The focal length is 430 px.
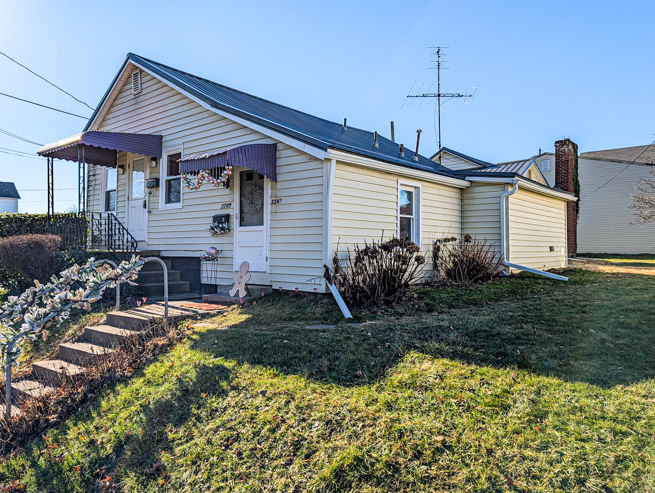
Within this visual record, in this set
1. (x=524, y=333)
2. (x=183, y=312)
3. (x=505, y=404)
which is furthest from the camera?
(x=183, y=312)

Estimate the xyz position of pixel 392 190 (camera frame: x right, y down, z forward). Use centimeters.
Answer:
(129, -112, 871)

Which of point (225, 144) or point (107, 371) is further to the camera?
point (225, 144)

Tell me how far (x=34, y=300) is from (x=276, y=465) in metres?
3.57

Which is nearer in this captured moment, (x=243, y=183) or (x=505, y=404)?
(x=505, y=404)

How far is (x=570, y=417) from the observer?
3.11 meters

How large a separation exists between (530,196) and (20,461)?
11.8 metres

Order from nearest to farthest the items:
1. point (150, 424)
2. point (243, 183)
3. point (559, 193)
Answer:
point (150, 424), point (243, 183), point (559, 193)

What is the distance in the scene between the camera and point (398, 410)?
339 cm

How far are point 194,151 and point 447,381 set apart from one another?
763 cm

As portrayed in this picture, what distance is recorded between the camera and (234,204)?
8769 millimetres

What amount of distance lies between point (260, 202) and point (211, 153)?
1.26m

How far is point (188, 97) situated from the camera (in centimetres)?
955

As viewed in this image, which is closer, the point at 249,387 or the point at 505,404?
the point at 505,404

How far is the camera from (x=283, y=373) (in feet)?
13.8

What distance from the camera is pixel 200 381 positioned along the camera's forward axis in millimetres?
4358

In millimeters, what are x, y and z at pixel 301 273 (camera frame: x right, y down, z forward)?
(-450, 466, 7636)

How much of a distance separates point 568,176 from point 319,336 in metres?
14.0

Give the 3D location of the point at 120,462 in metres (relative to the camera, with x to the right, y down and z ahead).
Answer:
(-1.74, 1.81, 3.65)

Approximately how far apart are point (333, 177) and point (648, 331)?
15.6 ft

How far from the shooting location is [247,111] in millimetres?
8846

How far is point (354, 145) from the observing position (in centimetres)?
950

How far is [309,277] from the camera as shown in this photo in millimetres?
7516
